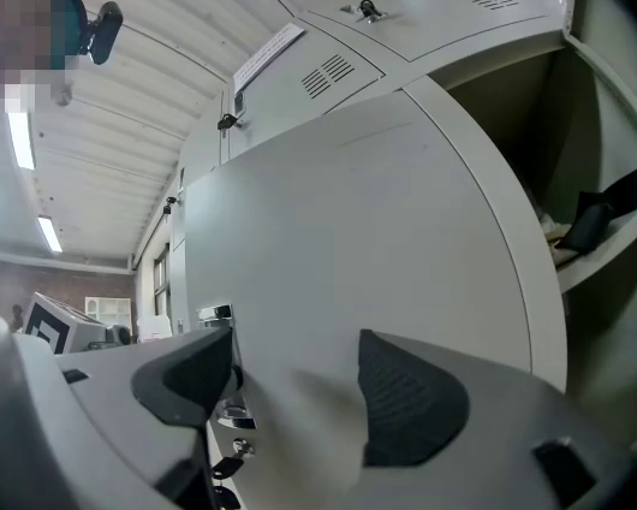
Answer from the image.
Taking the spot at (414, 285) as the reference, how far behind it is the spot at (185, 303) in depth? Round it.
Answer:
approximately 8 inches
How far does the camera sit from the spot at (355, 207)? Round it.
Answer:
approximately 4 inches
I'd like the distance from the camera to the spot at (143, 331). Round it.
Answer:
approximately 43 inches
